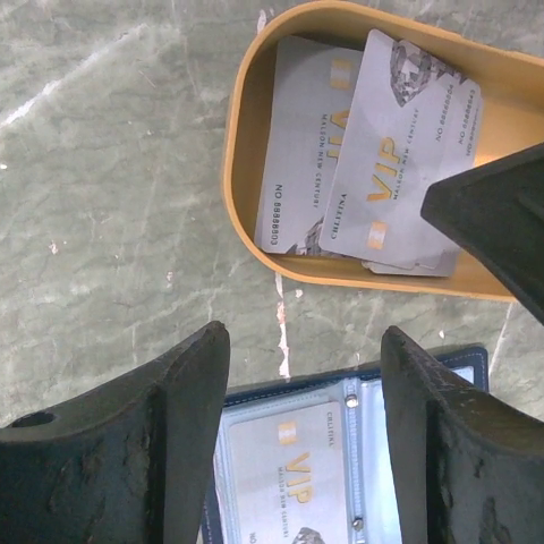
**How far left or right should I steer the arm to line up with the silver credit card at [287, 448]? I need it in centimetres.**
The side-to-side move that centers the gripper on the silver credit card at [287, 448] is 1.1 centimetres to the left.

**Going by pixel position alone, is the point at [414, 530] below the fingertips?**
Yes.

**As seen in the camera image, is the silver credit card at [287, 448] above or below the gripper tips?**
In the camera image, the silver credit card at [287, 448] is below the gripper tips.

